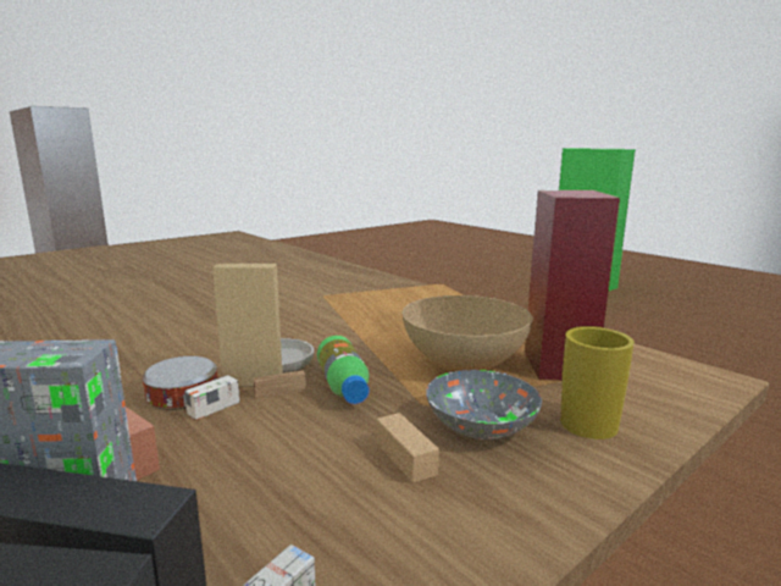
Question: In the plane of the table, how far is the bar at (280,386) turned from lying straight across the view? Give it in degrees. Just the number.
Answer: 21

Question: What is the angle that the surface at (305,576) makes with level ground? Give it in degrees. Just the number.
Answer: 90

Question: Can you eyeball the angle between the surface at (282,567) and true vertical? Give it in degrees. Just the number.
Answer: 90

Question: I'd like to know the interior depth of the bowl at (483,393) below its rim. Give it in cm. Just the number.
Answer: 4

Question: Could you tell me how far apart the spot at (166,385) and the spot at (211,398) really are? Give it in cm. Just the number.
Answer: 5

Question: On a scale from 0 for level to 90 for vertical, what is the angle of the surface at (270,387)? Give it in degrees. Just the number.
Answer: 90

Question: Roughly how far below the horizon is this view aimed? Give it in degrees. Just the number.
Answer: 16

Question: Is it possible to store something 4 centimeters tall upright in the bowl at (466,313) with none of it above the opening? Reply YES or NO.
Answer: YES.

